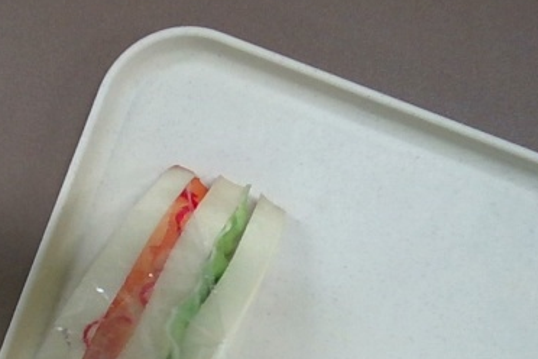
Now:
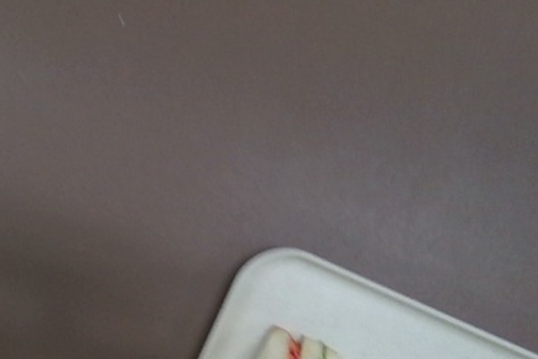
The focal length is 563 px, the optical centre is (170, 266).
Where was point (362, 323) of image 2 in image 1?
[317, 153]
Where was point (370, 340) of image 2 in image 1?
[332, 181]
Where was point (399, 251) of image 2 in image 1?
[375, 28]
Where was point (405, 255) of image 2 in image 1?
[385, 34]
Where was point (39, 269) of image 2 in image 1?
out of view
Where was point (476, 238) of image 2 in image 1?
out of view
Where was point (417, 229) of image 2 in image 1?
out of view
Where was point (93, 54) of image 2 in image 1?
out of view
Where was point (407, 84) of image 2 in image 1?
out of view
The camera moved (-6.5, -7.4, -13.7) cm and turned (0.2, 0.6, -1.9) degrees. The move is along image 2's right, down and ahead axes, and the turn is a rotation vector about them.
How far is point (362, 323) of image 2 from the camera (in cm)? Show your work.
Same point in image 1: (317, 153)
Lens distortion: small
Without the rotation = (317, 153) rotated by (-0.2, -0.6, 1.9) degrees = (314, 160)
Shift in y = 160 - 323 = -163 px
Pixels from centre = 160 - 266 = -106 px
Depth = (focal length * move down - pixels from centre * move ahead) / shift = (563 * (-7.4) - (-106) * (-13.7)) / (-163) = (-4166.2 - 1452.2) / (-163) = -5618.4 / (-163) = 34.5 cm
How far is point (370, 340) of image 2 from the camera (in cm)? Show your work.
Same point in image 1: (332, 181)
Lens distortion: small
Without the rotation = (332, 181) rotated by (-0.2, -0.6, 1.9) degrees = (328, 189)
Shift in y = 189 - 340 = -151 px
Pixels from centre = 189 - 266 = -77 px
Depth = (focal length * move down - pixels from centre * move ahead) / shift = (563 * (-7.4) - (-77) * (-13.7)) / (-151) = (-4166.2 - 1054.9) / (-151) = -5221.1 / (-151) = 34.6 cm
